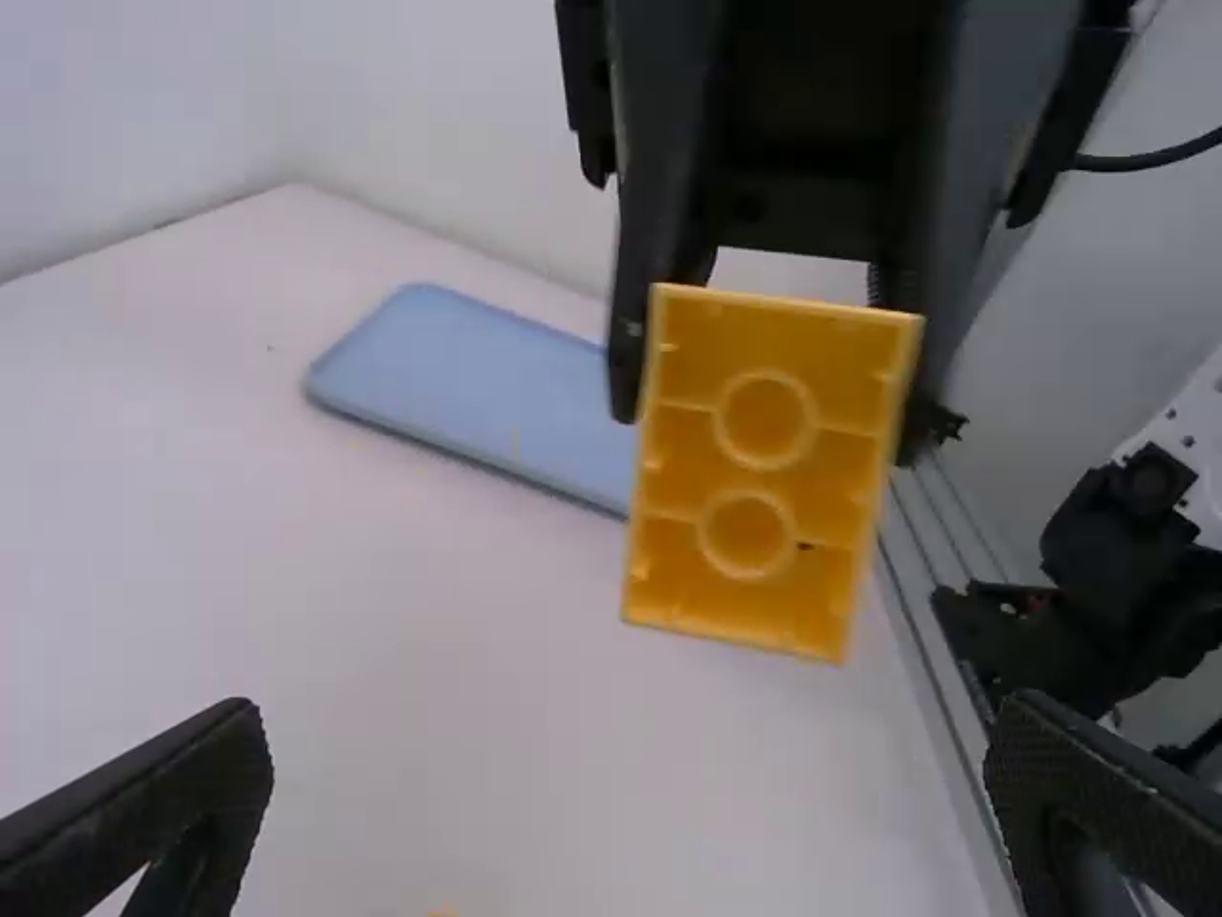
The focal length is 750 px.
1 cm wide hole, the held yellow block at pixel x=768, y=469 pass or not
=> No.
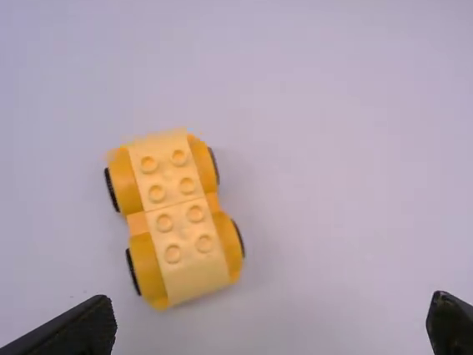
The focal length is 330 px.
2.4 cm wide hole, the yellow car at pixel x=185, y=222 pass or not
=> No.
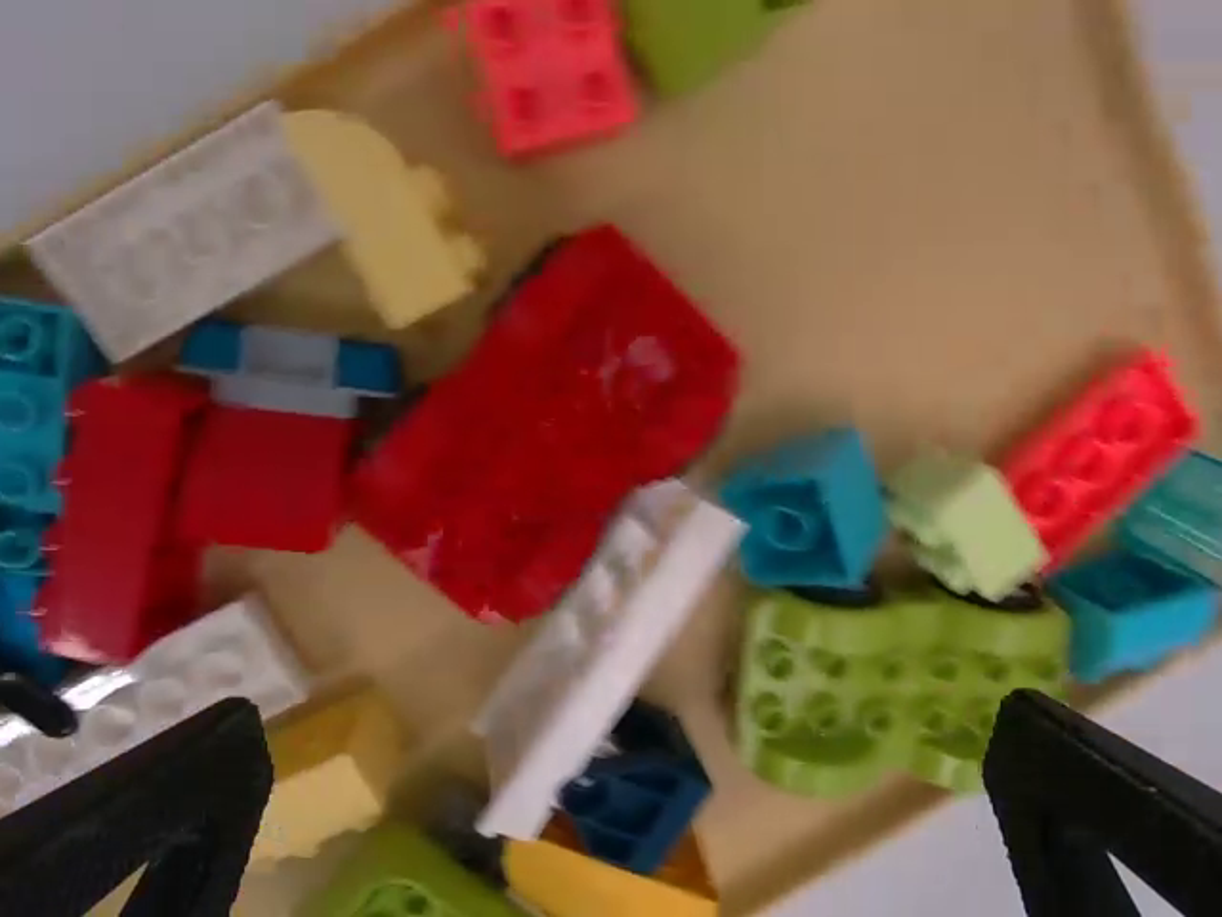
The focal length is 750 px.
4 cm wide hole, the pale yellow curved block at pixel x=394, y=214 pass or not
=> Yes.
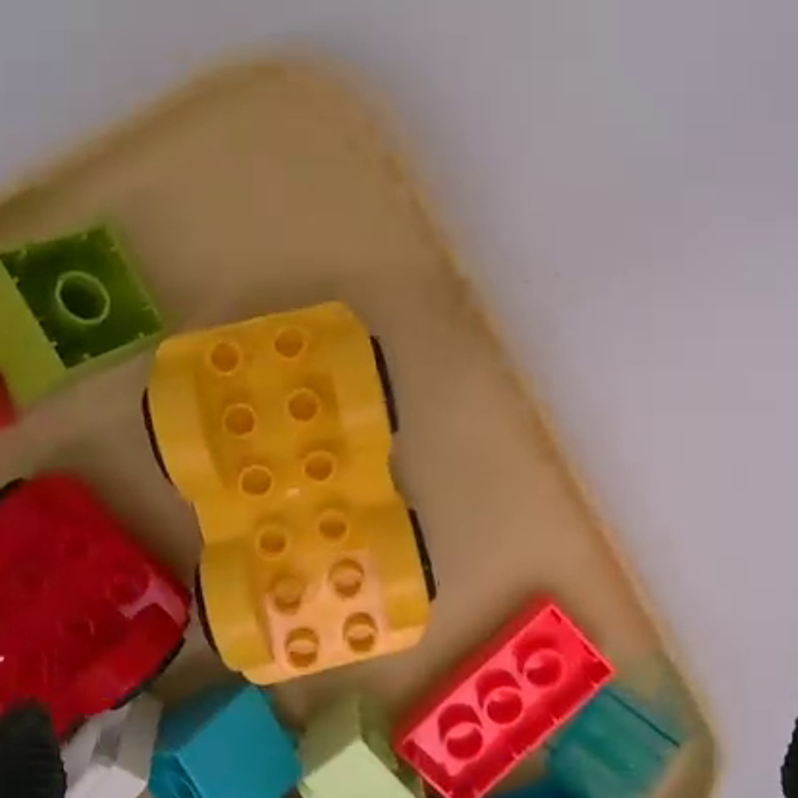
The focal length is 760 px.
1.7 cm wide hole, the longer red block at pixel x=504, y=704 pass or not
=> No.
